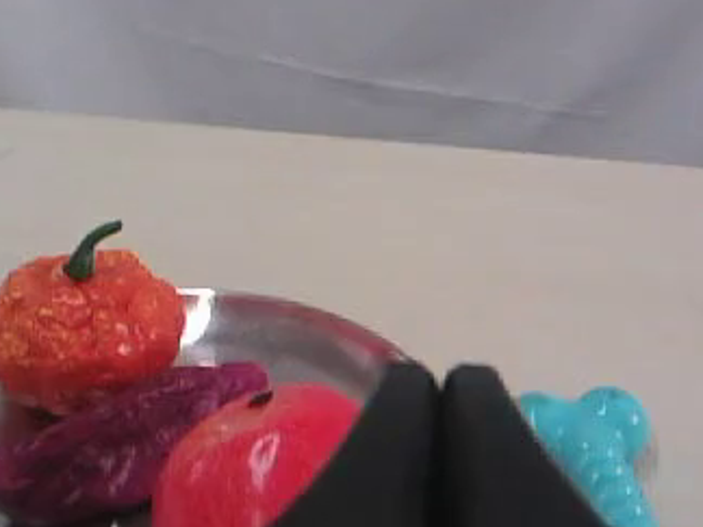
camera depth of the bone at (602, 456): 383 mm.
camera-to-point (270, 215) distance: 608 mm.
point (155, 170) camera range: 667 mm.
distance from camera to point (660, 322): 504 mm.
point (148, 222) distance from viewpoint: 605 mm.
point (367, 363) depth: 470 mm.
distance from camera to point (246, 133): 712 mm.
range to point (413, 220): 598 mm.
